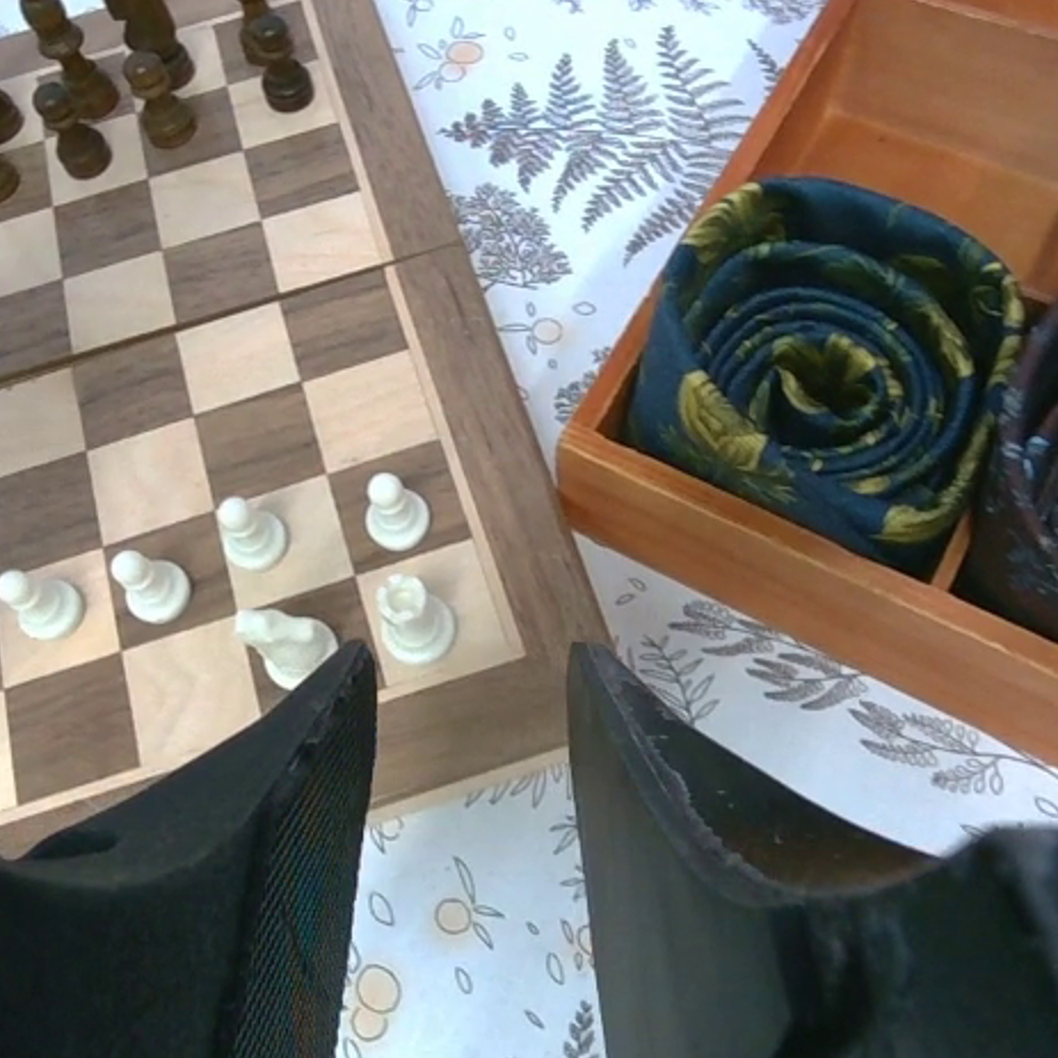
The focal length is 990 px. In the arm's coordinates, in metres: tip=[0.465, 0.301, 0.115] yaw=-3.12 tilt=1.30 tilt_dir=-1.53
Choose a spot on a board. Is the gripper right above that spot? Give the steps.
Board: at (181, 334)
Where the gripper would land: (513, 783)
Error right in the picture ~ -0.090 m
Error up in the picture ~ 0.125 m
Picture right, in the arm's axes = (cos(yaw), sin(yaw)) = (cos(-3.12), sin(-3.12)) = (-1.000, -0.022)
Picture up, in the arm's axes = (-sin(yaw), cos(yaw)) = (0.022, -1.000)
Move = error right * picture right + error up * picture up = -0.090 * (-1.000, -0.022) + 0.125 * (0.022, -1.000) = (0.093, -0.123) m
Target = tip + move = (0.465, 0.301) + (0.093, -0.123) = (0.558, 0.178) m
Distance to move = sqrt(0.093**2 + (-0.123)**2) = 0.154 m
Lined up (within 0.02 m)? 0.154 >= 0.02, so no
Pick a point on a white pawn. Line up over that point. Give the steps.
White pawn: at (156, 581)
Where the gripper would land: (513, 783)
Error right in the picture ~ -0.083 m
Error up in the picture ~ 0.046 m
Picture right, in the arm's axes = (cos(yaw), sin(yaw)) = (cos(-3.12), sin(-3.12)) = (-1.000, -0.022)
Picture up, in the arm's axes = (-sin(yaw), cos(yaw)) = (0.022, -1.000)
Move = error right * picture right + error up * picture up = -0.083 * (-1.000, -0.022) + 0.046 * (0.022, -1.000) = (0.084, -0.044) m
Target = tip + move = (0.465, 0.301) + (0.084, -0.044) = (0.549, 0.257) m
Distance to move = sqrt(0.084**2 + (-0.044)**2) = 0.095 m
Lined up before moving (within 0.02 m)? 0.095 >= 0.02, so no
